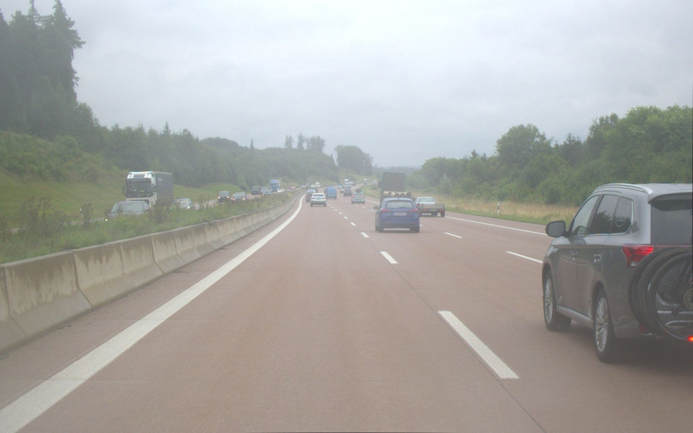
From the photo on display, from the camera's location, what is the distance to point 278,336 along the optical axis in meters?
13.5

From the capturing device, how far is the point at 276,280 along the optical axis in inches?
878

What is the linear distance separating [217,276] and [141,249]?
2.80m

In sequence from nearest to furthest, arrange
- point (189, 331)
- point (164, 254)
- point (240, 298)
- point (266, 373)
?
point (266, 373) < point (189, 331) < point (240, 298) < point (164, 254)

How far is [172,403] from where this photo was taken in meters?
9.07

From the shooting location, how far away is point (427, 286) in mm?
20903

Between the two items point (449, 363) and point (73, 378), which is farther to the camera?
point (449, 363)

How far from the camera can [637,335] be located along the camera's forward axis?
10.7 m

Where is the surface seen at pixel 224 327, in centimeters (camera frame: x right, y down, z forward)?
(-139, 133, 1437)

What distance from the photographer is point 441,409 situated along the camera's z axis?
889 centimetres

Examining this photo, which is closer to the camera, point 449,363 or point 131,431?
point 131,431

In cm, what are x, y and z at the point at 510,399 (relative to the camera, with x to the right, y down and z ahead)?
(126, 141, 935)

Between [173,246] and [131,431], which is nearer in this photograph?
[131,431]

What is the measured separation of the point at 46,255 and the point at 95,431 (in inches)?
277

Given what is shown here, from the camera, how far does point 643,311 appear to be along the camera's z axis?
34.0 ft

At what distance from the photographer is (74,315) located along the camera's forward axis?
47.7 feet

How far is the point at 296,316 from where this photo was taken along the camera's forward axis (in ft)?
51.5

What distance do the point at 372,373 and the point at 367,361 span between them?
2.08ft

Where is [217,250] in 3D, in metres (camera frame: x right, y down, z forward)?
(-3.22, 0.98, 31.35)

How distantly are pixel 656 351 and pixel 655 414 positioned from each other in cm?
111

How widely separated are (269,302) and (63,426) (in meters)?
9.59

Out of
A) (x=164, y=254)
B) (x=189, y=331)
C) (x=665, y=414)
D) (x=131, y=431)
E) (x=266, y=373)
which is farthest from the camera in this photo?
(x=164, y=254)

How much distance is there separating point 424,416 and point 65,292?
23.5 ft
